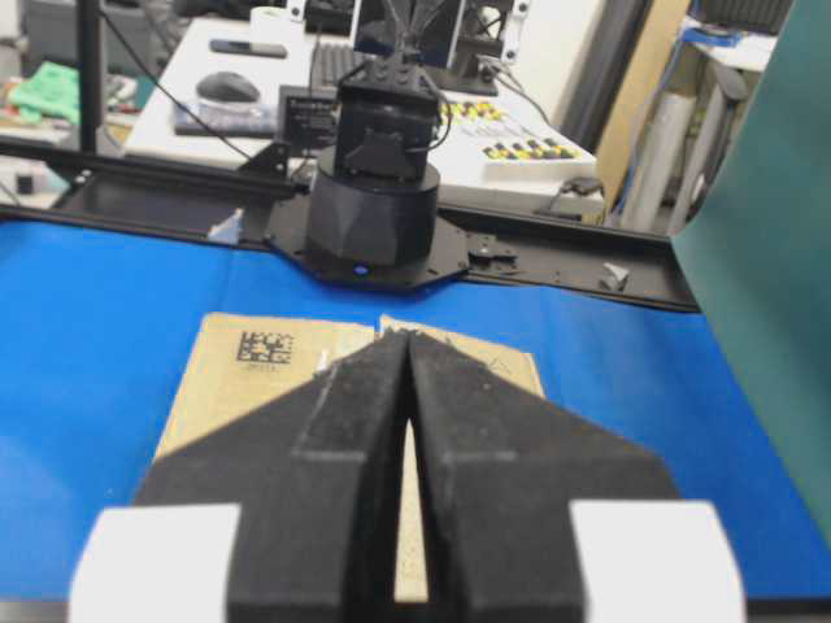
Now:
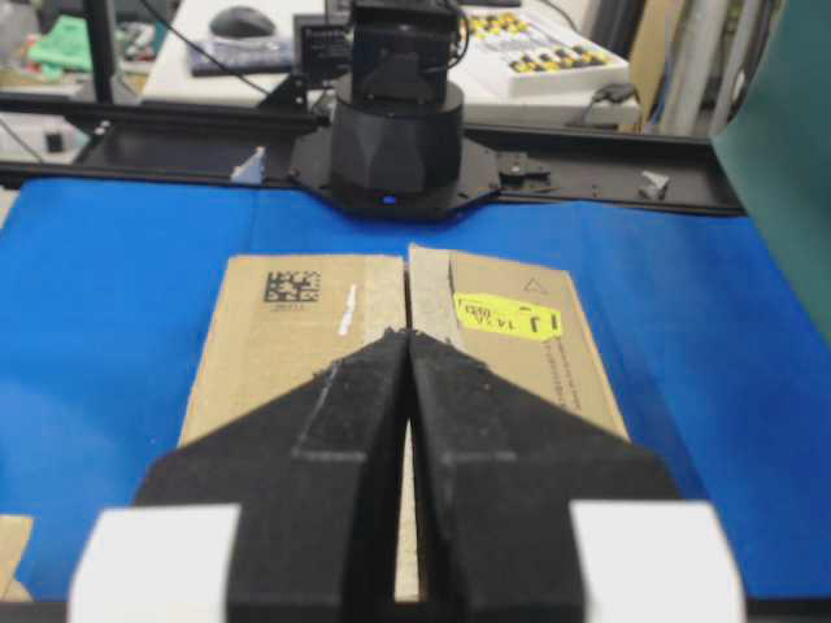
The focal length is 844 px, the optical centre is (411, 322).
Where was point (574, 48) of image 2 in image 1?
[545, 140]
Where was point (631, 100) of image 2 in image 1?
[596, 194]
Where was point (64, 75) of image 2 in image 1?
[42, 120]
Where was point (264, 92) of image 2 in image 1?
[245, 156]
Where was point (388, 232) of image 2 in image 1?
[359, 302]
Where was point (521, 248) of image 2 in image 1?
[485, 327]
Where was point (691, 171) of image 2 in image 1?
[650, 266]
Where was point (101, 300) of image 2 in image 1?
[69, 346]
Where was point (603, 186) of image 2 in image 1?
[566, 273]
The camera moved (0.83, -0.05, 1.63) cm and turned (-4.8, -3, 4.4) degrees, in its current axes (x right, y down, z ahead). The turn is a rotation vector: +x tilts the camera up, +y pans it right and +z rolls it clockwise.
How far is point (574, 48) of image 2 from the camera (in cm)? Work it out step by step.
Match in image 1: (545, 140)
Lens distortion: small
Without the rotation = (545, 140) rotated by (4.8, 3, -4.4) degrees = (577, 50)
Parallax in x = 577 − 574 = 3 px, too small to triangulate
Depth by eye ≈ 128.0 cm
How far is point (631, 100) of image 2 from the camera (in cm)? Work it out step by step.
Match in image 1: (596, 194)
Lens distortion: small
Without the rotation = (596, 194) rotated by (4.8, 3, -4.4) degrees = (633, 102)
Parallax in x = 633 − 631 = 2 px, too small to triangulate
Depth by eye ≈ 121.9 cm
